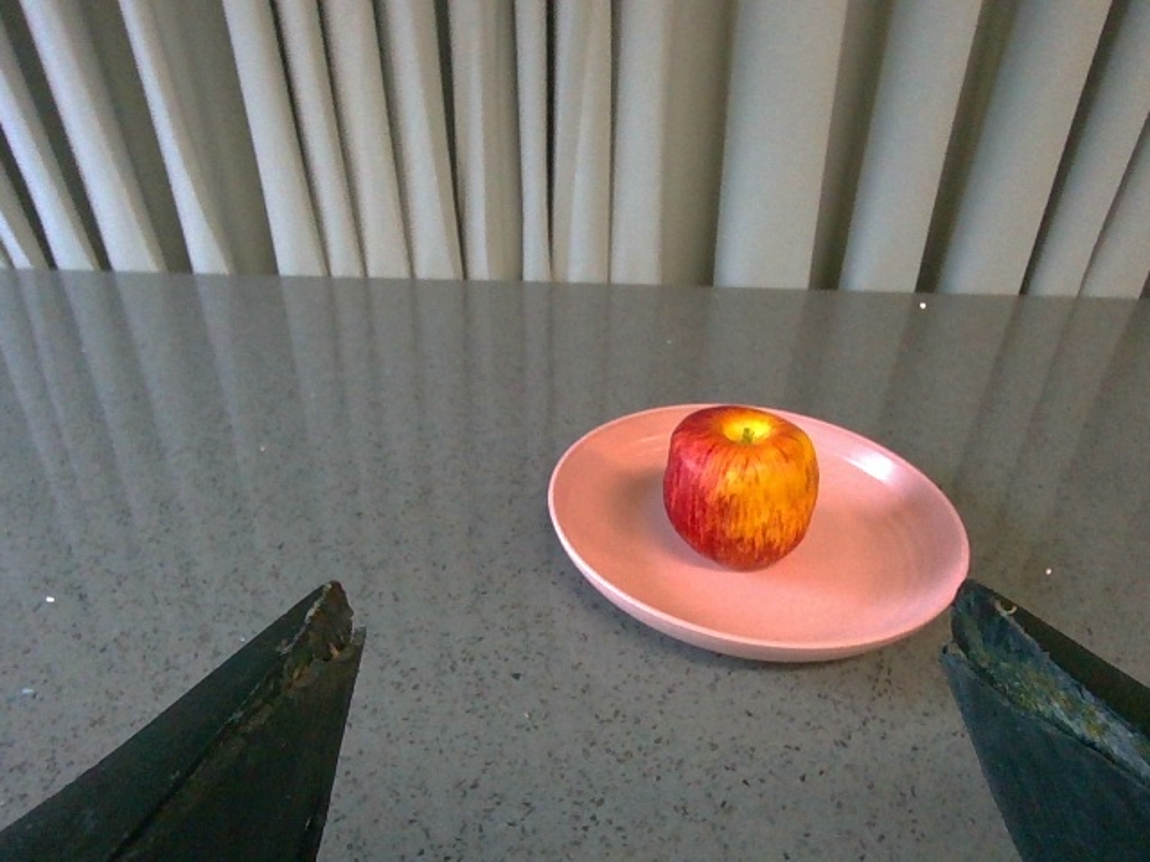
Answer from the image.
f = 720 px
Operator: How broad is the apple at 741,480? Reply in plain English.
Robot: I'd estimate 0.065 metres.
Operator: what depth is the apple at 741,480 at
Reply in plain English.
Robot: Looks like 0.296 metres.
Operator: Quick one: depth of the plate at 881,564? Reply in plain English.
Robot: Approximately 0.331 metres.
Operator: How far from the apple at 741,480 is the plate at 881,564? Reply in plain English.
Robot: I get 0.091 metres.
